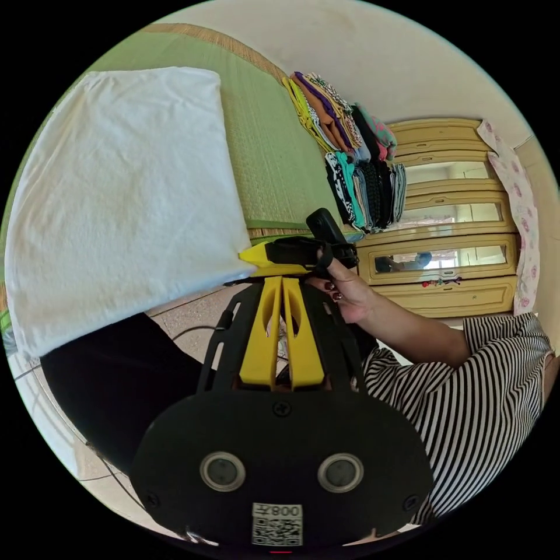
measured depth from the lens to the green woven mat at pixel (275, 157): 33 centimeters
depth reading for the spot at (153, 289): 13 centimeters
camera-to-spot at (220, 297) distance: 93 centimeters
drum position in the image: Drum not found
